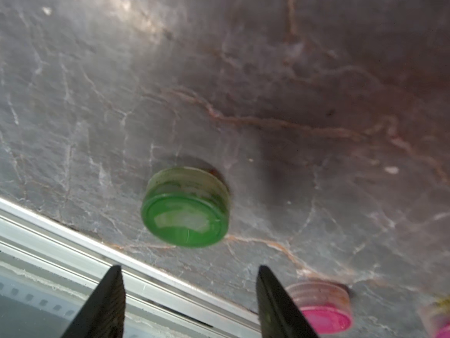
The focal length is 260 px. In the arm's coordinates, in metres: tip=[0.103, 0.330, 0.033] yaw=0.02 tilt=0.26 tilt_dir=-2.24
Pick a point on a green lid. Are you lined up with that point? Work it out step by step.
Green lid: pixel (186, 208)
Spot straight below the gripper: (199, 248)
Offset right in the image: about -0.006 m
Offset up in the image: about 0.024 m
Image right, in the arm's axes = (cos(yaw), sin(yaw)) = (cos(0.02), sin(0.02)) = (1.000, 0.020)
Image up, in the arm's axes = (-sin(yaw), cos(yaw)) = (-0.020, 1.000)
Move = offset right * image right + offset up * image up = -0.006 * (1.000, 0.020) + 0.024 * (-0.020, 1.000) = (-0.006, 0.024) m
Target = tip + move = (0.103, 0.330) + (-0.006, 0.024) = (0.097, 0.354) m
Length of the move = sqrt((-0.006)^2 + 0.024^2) = 0.025 m
Lined up (within 0.02 m)? 0.025 >= 0.02, so no
